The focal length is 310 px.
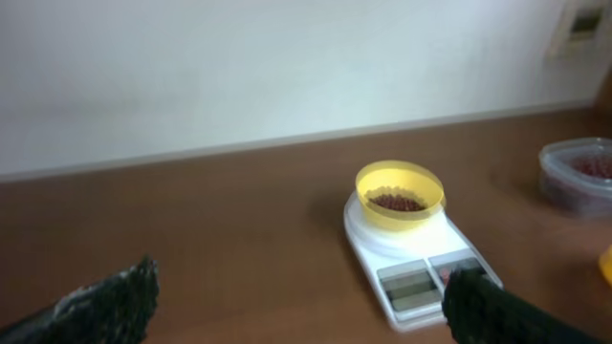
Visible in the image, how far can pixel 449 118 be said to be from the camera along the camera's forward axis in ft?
2.697

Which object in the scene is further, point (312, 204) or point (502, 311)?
point (312, 204)

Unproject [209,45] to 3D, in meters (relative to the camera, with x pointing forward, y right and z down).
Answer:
(0.592, -0.185, -0.244)

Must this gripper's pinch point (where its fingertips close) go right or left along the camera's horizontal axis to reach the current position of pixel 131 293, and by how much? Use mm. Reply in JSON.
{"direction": "left", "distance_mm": 45}

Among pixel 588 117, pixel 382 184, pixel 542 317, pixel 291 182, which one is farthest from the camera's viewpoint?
pixel 588 117

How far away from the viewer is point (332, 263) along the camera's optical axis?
43.8cm

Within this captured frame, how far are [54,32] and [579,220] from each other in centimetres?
93.0

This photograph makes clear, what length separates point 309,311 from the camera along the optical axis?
37.6 centimetres

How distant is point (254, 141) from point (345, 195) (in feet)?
0.884

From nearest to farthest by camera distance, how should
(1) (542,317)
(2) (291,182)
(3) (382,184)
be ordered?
(1) (542,317)
(3) (382,184)
(2) (291,182)

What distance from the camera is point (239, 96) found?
65.6cm

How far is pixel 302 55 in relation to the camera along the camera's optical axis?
2.113ft

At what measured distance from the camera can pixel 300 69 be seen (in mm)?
657

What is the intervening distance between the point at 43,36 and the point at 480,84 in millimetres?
930

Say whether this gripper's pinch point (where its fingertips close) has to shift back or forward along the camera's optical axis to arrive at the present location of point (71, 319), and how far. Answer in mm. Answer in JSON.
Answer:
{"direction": "back", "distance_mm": 34}

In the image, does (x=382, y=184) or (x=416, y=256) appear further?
(x=382, y=184)

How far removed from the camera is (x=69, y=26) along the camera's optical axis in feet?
1.719

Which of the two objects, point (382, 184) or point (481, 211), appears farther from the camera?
point (481, 211)

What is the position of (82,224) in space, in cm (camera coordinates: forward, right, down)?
(51.3, -37.3, 8.6)

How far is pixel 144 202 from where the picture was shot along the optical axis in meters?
0.559

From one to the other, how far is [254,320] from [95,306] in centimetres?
33.4

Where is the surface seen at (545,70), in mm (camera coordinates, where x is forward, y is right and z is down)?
(814, 634, -272)

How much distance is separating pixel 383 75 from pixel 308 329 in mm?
565

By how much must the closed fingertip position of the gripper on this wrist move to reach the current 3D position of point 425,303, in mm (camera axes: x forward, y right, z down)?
(270, 141, 121)

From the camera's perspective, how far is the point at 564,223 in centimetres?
49.5

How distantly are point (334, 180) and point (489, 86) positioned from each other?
0.517 m

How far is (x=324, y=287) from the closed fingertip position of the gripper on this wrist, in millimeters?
332
